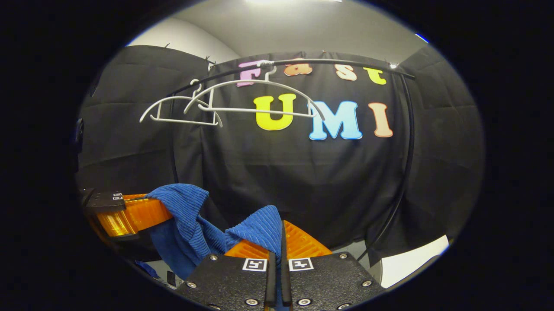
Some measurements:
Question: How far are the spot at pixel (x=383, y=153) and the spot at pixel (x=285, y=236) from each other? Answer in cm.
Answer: The distance is about 97.9 cm.

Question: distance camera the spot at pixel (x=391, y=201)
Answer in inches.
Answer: That's 30.0 in.

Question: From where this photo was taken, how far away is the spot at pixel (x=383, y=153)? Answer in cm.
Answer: It's about 75.4 cm away.

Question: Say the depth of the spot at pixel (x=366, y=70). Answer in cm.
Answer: Maybe 73.5 cm.

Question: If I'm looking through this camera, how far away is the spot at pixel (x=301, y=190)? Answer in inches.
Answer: Depth: 33.1 in.

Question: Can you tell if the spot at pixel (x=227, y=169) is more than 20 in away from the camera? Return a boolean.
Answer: true

